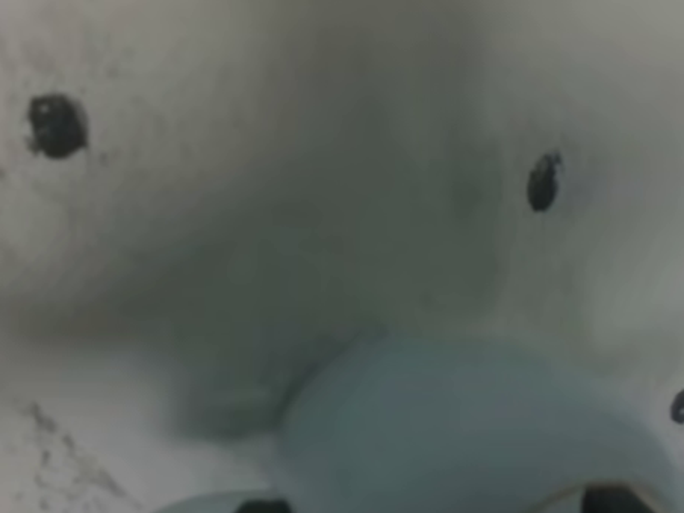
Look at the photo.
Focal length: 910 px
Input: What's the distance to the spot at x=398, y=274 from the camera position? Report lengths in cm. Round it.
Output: 20 centimetres
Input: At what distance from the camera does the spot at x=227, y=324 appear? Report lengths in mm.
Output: 182 millimetres
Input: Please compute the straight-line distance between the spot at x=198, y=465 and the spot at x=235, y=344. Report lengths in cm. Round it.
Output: 3 centimetres
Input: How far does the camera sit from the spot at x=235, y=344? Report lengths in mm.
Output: 183 millimetres
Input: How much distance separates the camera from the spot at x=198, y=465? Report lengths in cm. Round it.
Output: 19 centimetres
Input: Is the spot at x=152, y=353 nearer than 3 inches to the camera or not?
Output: no
